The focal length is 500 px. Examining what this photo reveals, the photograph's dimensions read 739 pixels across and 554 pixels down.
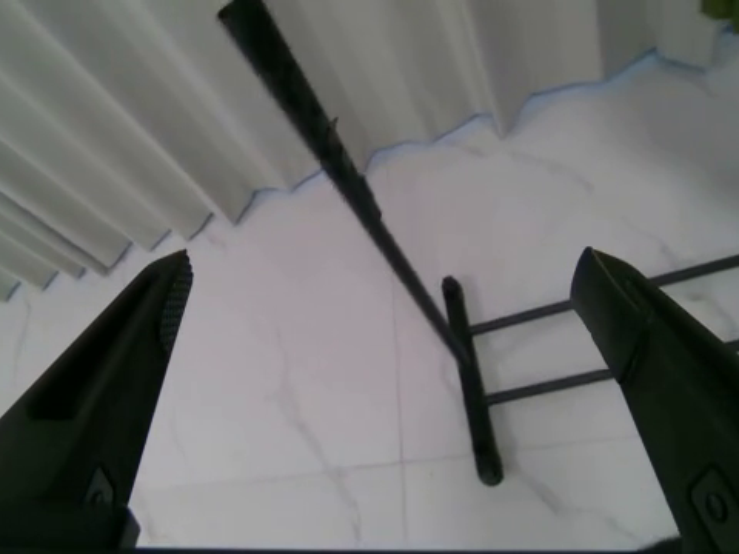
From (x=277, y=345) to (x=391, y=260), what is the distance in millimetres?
591

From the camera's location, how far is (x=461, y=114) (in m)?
1.272

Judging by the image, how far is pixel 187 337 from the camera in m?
1.261

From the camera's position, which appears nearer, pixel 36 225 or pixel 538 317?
pixel 538 317

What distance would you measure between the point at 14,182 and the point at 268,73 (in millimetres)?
1245

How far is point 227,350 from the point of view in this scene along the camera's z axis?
47.09 inches

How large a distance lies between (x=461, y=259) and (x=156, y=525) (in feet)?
2.773

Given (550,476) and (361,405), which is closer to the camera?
(550,476)

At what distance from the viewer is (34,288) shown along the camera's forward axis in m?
1.724

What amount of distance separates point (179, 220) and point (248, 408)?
0.658 metres

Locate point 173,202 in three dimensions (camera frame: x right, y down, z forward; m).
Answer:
(-0.565, -0.214, 1.403)

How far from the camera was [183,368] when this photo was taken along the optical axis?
3.993 ft

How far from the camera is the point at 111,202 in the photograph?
4.557ft

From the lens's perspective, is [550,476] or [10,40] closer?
[550,476]

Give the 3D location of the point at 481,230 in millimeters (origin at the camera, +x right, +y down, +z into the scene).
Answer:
(240, -102, 1101)

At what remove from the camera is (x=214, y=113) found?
123.8cm

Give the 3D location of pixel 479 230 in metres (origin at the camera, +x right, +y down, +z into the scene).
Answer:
(0.237, -0.102, 1.104)

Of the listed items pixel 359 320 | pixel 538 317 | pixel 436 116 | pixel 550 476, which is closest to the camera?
pixel 550 476

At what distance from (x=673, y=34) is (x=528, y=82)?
0.294 m

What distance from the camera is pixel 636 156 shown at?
105.2cm

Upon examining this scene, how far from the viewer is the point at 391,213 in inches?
48.56

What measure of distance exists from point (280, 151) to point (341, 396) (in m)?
0.696

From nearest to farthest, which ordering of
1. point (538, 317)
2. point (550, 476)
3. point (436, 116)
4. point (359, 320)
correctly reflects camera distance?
1. point (550, 476)
2. point (538, 317)
3. point (359, 320)
4. point (436, 116)
